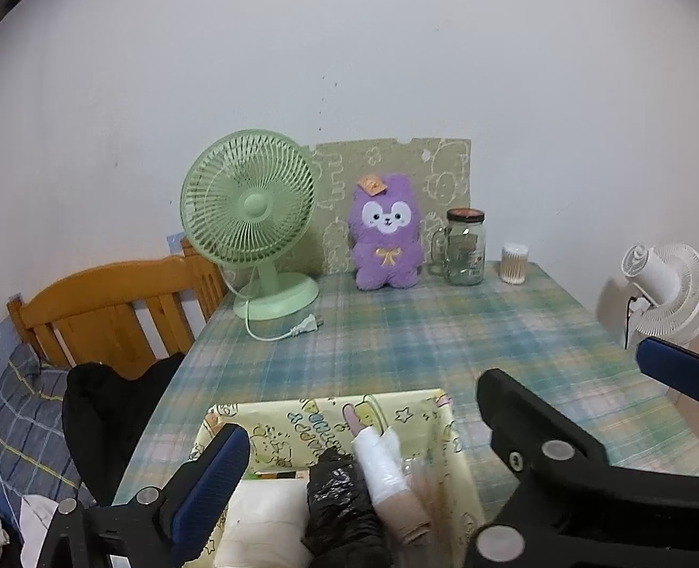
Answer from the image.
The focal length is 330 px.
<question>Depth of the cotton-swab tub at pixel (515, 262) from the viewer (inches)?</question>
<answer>23.0</answer>
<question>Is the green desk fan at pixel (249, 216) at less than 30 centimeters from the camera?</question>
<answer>Nope.</answer>
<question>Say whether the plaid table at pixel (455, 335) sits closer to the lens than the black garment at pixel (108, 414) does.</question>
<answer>Yep.</answer>
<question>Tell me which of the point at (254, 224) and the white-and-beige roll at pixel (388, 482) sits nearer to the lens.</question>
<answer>white-and-beige roll at pixel (388, 482)</answer>
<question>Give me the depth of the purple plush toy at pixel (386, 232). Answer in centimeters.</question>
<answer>59.5</answer>
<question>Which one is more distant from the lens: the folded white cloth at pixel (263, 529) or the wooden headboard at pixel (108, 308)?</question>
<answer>wooden headboard</answer>
